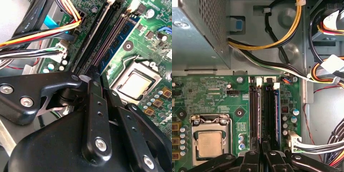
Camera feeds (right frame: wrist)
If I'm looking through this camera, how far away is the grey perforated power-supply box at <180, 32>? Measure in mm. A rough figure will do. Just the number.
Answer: 65
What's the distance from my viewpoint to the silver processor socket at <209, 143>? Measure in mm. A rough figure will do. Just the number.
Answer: 176
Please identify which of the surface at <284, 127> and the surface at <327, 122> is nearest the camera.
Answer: surface at <284, 127>
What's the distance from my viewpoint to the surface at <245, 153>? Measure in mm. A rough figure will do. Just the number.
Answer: 100
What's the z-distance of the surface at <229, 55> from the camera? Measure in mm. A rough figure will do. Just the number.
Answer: 180
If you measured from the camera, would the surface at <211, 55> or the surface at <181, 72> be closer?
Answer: surface at <211, 55>
